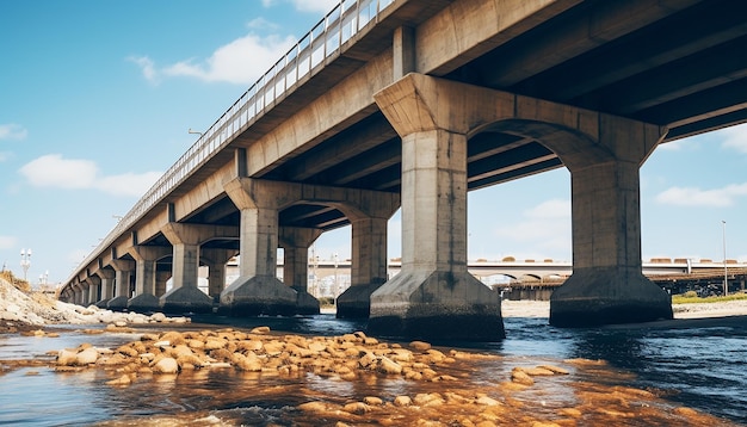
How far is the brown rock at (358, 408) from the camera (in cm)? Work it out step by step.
Endpoints: (342, 408), (370, 408)
Actual span ≈ 35.3 cm
Span in pixels = 370 − 342 = 28 px
Focal length ≈ 700 px
Distance from the camera = focal length × actual span / span in pixels = 700 × 35.3 / 28 = 882.5 cm
